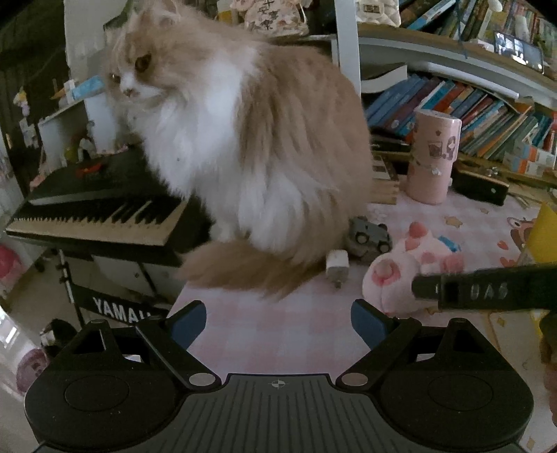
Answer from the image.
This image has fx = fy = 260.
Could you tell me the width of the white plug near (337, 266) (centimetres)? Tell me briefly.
Width-wise, the white plug near (337, 266) comes in at 2.6 cm.
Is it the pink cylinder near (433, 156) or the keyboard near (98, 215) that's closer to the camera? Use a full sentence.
Of the pink cylinder near (433, 156) and the keyboard near (98, 215), the shallower in depth is the pink cylinder.
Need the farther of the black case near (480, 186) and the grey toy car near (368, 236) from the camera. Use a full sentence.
Measured from the camera, the farther of the black case near (480, 186) and the grey toy car near (368, 236) is the black case.
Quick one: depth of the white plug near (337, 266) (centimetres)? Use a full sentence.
From the viewpoint of this photo, the white plug near (337, 266) is 27.8 cm away.
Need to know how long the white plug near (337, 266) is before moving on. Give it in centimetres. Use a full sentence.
Judging from the image, the white plug near (337, 266) is about 4.4 cm long.
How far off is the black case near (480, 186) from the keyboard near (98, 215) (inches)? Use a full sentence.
In the real scene, the keyboard near (98, 215) and the black case near (480, 186) are separated by 31.5 in, point to point.
